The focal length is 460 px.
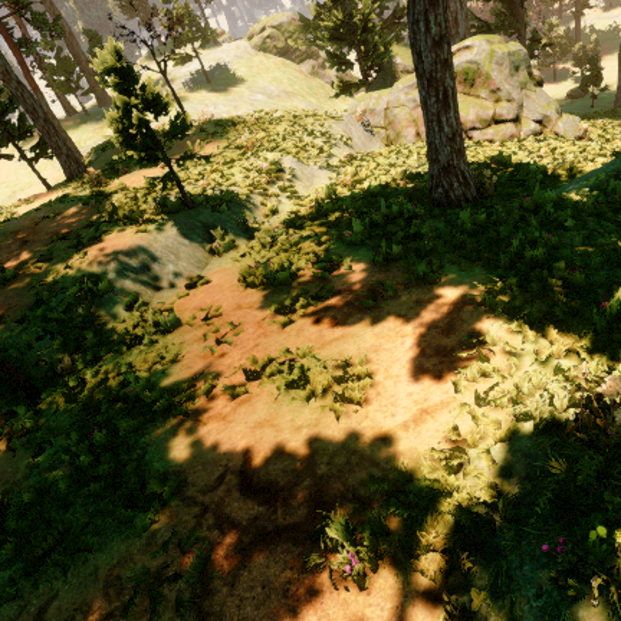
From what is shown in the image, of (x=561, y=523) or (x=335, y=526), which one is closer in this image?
(x=561, y=523)

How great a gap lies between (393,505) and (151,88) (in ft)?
30.3

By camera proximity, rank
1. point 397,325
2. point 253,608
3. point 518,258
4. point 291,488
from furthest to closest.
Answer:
point 518,258, point 397,325, point 291,488, point 253,608

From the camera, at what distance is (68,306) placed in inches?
361

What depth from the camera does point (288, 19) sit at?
50.0 metres

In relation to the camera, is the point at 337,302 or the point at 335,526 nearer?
the point at 335,526

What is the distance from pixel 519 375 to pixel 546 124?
1634 centimetres

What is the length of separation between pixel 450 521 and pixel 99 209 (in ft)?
37.1

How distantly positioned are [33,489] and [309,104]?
47.3 m

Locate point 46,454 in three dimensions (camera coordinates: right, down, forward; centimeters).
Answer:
(-347, 191, 637)

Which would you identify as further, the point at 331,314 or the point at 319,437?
the point at 331,314

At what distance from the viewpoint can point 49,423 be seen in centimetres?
699

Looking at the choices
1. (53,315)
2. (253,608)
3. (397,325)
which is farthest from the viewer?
(53,315)

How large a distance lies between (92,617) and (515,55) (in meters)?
20.9

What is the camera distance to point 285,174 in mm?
13940

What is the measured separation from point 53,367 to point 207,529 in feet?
16.5

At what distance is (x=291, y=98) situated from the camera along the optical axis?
151 ft

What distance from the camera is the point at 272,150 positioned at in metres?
16.5

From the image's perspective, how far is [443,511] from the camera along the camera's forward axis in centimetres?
404

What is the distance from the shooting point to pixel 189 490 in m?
5.21

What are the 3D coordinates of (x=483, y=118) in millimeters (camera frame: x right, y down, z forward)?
(6687, -7374, 17165)

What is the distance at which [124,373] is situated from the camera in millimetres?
7558

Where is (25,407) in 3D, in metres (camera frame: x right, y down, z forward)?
(-4.19, 1.43, 7.13)
